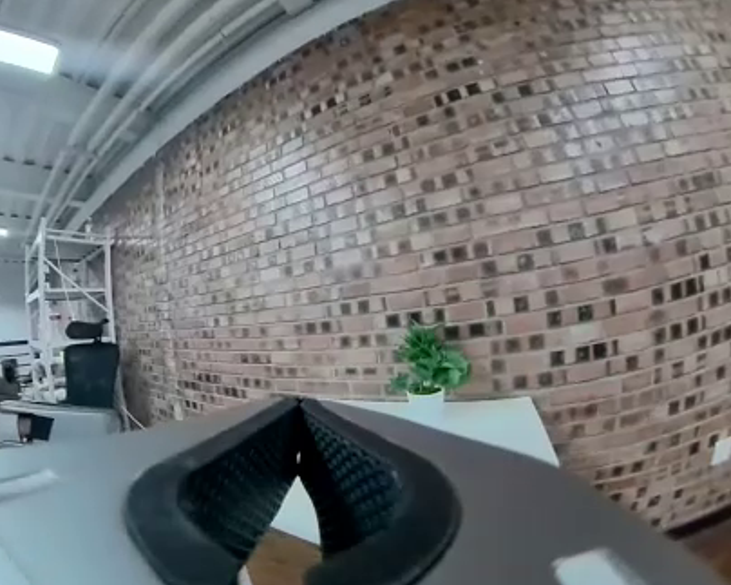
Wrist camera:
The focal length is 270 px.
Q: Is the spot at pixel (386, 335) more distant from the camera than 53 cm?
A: yes
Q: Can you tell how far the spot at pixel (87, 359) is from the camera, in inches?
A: 46.5 in
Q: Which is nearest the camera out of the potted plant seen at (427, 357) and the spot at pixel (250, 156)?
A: the potted plant seen at (427, 357)
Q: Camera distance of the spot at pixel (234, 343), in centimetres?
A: 120.6 cm
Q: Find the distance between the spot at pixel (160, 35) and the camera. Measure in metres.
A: 0.960 m
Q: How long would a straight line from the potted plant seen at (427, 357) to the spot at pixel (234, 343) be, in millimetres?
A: 908 mm
